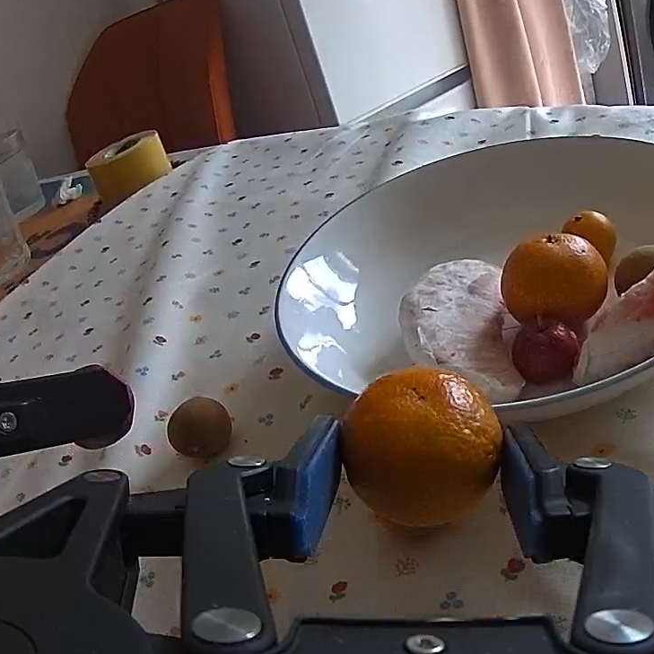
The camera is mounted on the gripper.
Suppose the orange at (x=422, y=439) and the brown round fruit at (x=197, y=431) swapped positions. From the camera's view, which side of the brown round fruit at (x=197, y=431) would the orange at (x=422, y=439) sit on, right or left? Left.
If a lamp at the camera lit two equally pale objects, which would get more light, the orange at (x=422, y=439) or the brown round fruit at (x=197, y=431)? The orange.
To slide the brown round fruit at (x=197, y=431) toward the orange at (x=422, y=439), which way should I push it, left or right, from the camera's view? Right.
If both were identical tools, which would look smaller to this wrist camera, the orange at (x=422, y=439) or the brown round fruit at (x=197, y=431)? The brown round fruit.
